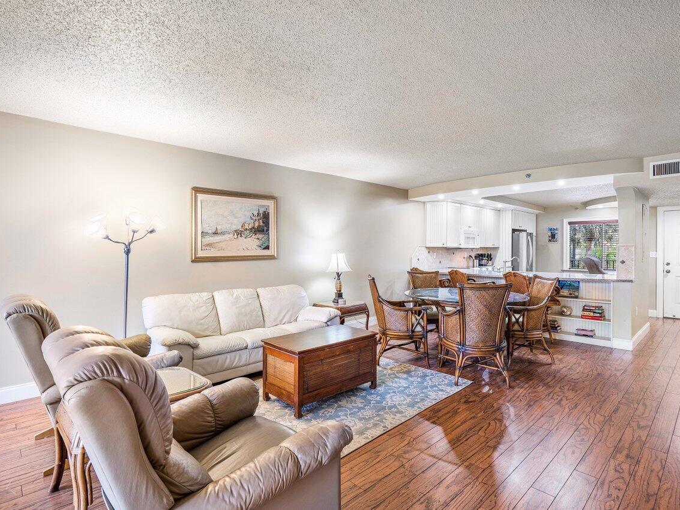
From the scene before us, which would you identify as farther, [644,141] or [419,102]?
[644,141]

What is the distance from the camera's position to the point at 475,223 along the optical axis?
793 centimetres

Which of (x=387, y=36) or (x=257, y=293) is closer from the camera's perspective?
(x=387, y=36)

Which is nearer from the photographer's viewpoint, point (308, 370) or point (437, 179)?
point (308, 370)

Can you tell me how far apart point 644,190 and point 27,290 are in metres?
7.55

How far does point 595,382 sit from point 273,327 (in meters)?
3.48

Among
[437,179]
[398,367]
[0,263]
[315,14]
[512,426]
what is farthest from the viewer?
[437,179]

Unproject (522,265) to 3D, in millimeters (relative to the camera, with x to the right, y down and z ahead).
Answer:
(4467, 257, 8736)

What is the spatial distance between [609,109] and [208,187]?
415 cm

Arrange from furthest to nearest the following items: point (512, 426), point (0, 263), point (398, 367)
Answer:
1. point (398, 367)
2. point (0, 263)
3. point (512, 426)

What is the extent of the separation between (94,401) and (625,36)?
293 cm

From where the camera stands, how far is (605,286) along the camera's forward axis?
5.20m

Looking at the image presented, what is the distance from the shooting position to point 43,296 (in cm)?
344

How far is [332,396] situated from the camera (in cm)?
329

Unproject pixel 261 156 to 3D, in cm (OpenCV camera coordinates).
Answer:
(-99, -125, 463)

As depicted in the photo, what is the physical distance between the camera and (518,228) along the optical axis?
865cm

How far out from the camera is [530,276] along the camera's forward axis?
5855 mm

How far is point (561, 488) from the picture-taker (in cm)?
204

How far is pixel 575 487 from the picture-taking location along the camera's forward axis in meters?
2.04

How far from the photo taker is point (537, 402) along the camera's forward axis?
3.18 meters

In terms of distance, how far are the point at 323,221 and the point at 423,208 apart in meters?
2.69

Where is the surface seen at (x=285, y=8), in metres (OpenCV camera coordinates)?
(-0.27, -1.24, 1.82)

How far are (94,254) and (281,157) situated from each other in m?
2.33
